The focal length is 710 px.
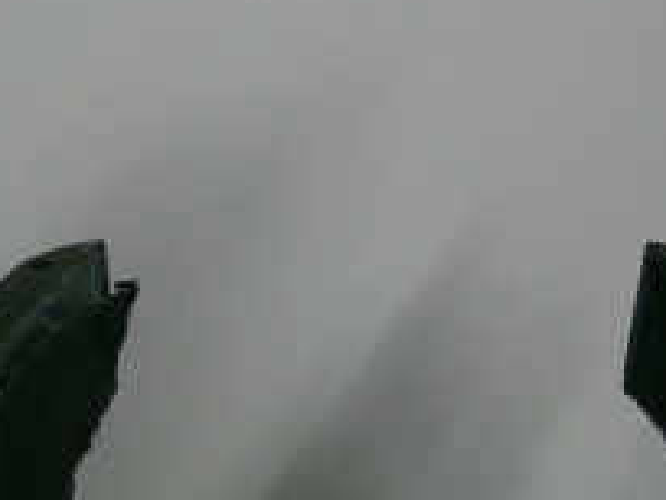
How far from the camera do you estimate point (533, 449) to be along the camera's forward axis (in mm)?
157

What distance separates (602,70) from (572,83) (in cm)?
1.1

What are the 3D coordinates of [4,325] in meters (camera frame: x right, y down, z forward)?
(-0.034, 0.008, 0.073)

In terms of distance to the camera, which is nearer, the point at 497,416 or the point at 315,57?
the point at 497,416

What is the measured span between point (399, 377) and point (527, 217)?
55 mm

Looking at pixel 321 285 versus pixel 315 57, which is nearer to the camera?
pixel 321 285

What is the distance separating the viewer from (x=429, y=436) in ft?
0.51

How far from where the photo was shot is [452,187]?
18.4 cm

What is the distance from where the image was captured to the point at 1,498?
0.217 ft

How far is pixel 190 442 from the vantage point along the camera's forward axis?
0.490 feet

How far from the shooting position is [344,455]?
0.15 meters

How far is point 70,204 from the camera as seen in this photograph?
17.0cm

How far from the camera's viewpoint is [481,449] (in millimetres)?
156

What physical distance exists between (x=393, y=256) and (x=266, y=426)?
0.167 feet

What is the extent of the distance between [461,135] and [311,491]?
10.0 centimetres

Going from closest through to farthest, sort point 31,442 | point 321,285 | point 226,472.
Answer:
1. point 31,442
2. point 226,472
3. point 321,285

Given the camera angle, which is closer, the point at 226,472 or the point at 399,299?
the point at 226,472

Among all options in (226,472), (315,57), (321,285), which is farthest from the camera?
(315,57)

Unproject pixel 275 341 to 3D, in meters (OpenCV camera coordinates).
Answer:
(-0.013, 0.021, 0.161)

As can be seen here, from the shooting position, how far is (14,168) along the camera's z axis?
0.568 feet

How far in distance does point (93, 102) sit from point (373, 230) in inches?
3.18

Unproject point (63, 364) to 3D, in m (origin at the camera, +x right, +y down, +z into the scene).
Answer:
(-0.031, 0.013, 0.080)

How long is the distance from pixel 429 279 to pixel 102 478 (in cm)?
8.6
